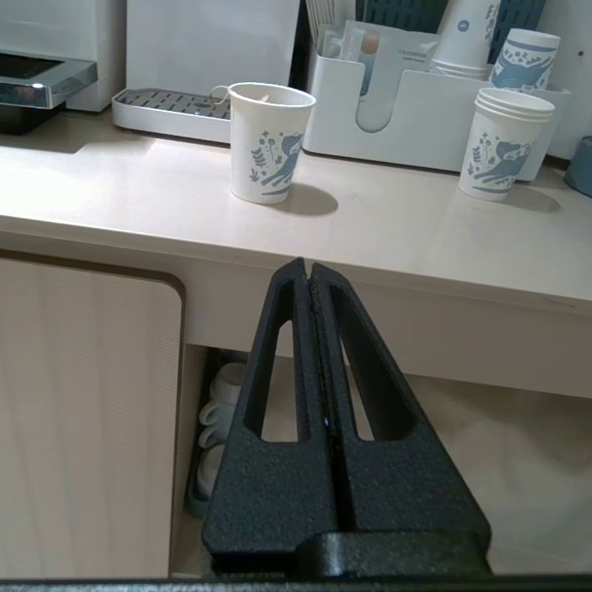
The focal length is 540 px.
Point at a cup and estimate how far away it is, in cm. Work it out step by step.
Location: (256, 159)
Opposite edges: (234, 195), (267, 84)
Span in pixels = √((267 - 234)² + (195 - 84)²) = 116 px
Real span ≈ 10.4 cm
Depth = focal length · real span / span in pixels = 540 · 10.4 / 116 = 48.4 cm
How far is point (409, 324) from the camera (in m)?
0.44
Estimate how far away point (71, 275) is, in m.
0.42
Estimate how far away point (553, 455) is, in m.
0.68
